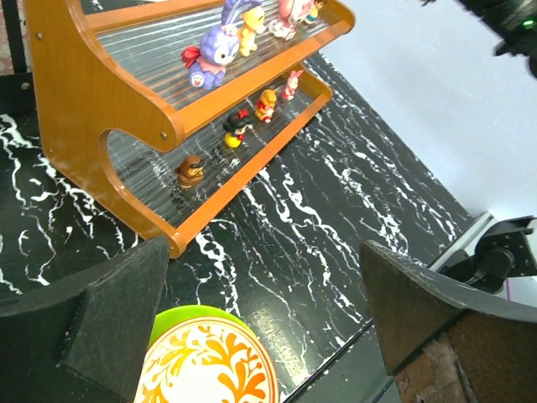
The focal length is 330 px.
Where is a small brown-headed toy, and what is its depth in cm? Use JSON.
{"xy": [265, 105], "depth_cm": 52.0}
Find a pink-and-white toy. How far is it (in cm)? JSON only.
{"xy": [288, 92], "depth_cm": 59.3}
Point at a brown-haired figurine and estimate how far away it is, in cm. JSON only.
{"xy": [189, 172], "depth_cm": 37.0}
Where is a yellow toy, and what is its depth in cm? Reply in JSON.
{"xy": [254, 17], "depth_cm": 34.0}
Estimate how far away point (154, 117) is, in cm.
24.1
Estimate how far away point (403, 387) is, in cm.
10.3
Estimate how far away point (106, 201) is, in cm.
35.0
